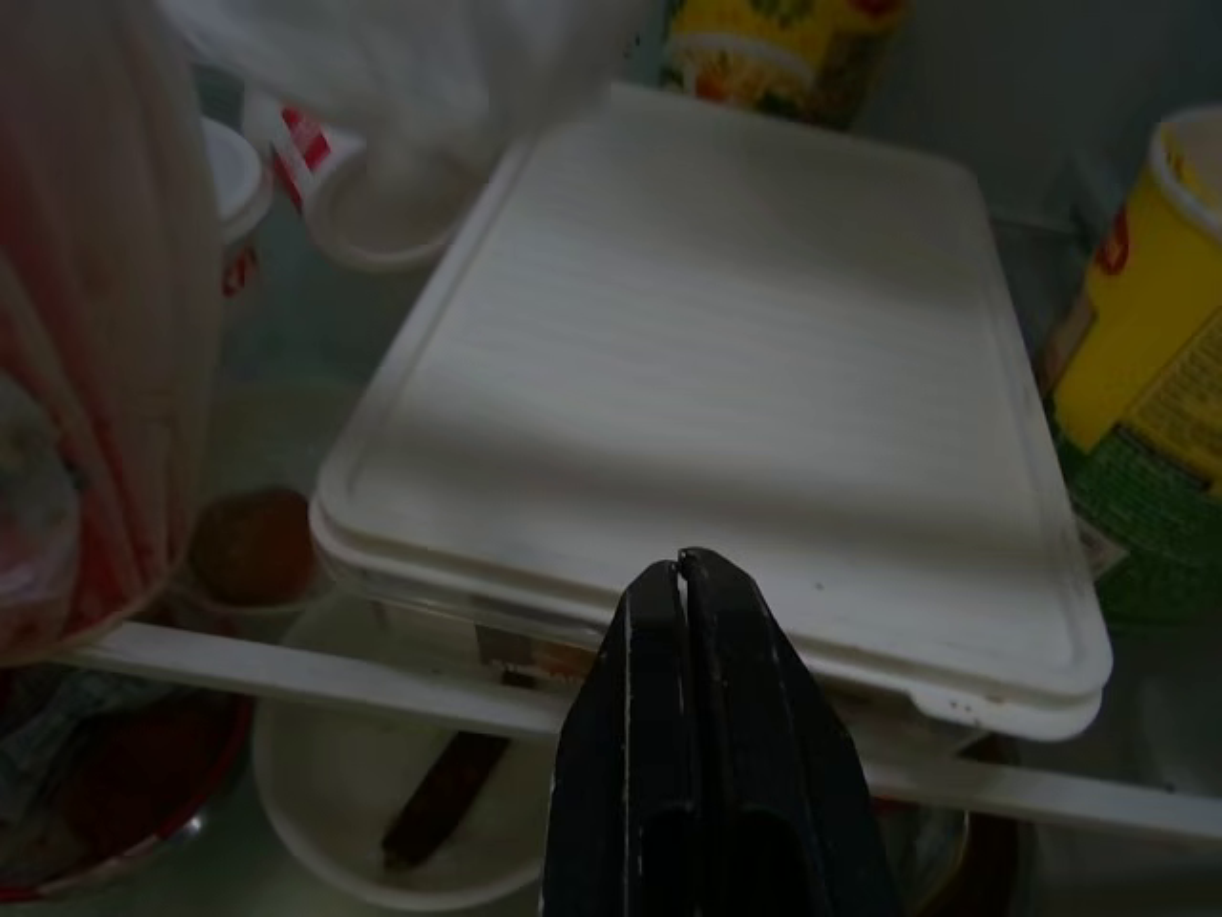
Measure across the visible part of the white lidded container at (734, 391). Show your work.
Actual span ≈ 18.3 cm
Edges: (412, 313), (1057, 470)
Apparent span = sqrt((1057 - 412)^2 + (470 - 313)^2) = 664 px
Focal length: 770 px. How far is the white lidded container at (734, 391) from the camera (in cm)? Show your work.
Distance from the camera = focal length * actual span / apparent span = 770 * 18.3 / 664 = 21.2 cm
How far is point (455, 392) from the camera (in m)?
0.201
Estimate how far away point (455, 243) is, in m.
0.237
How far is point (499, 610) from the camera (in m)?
0.175
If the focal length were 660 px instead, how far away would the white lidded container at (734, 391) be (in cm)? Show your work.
Distance from the camera = focal length * actual span / apparent span = 660 * 18.3 / 664 = 18.2 cm
